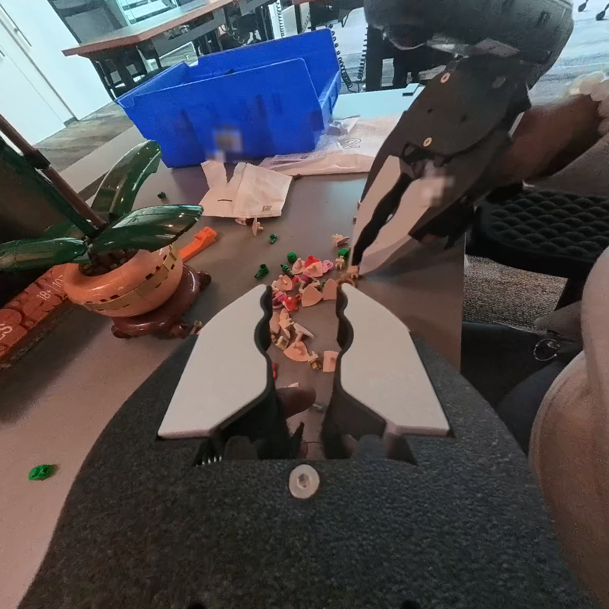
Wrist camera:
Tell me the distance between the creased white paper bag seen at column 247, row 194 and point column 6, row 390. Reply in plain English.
In the real scene, the creased white paper bag seen at column 247, row 194 and point column 6, row 390 are separated by 11.6 inches, point to point.
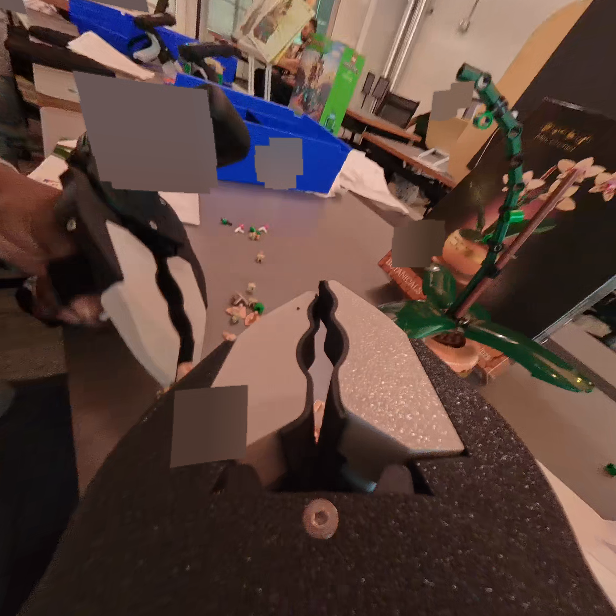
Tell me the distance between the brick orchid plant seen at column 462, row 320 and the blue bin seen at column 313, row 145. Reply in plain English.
In the real scene, the brick orchid plant seen at column 462, row 320 and the blue bin seen at column 313, row 145 are separated by 17.8 inches, point to point.
